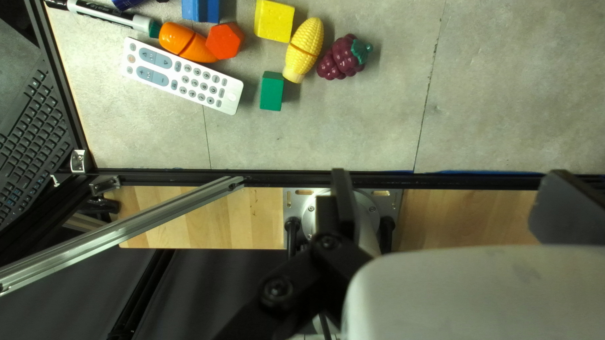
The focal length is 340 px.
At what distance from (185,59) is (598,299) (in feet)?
1.408

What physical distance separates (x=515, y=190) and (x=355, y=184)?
245 mm

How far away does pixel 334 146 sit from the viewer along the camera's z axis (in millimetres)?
492

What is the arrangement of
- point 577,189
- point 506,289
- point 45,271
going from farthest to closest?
point 45,271, point 577,189, point 506,289

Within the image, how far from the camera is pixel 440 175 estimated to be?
1.677 ft

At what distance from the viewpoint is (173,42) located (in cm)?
39.5

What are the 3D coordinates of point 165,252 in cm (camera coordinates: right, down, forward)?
(-46.5, 28.0, 114.5)

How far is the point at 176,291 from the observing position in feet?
3.381

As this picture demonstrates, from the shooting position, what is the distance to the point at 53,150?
0.587 metres

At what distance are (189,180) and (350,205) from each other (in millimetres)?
429

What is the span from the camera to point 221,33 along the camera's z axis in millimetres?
380

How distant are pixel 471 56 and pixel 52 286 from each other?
4.101 ft

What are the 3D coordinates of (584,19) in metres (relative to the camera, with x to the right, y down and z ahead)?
(0.346, -0.185, 0.411)

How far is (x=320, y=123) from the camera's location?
476 mm

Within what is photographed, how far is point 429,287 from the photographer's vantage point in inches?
2.84

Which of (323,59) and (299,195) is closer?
(323,59)

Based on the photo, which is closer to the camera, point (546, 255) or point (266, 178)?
point (546, 255)

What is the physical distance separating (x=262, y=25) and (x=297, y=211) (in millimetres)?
283

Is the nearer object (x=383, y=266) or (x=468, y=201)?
(x=383, y=266)

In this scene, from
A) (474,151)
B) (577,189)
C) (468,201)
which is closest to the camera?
(577,189)

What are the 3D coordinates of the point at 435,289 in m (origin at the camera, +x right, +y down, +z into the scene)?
(0.028, 0.025, 0.071)

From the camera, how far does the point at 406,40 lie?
422mm

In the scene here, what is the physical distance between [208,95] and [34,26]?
0.220 meters
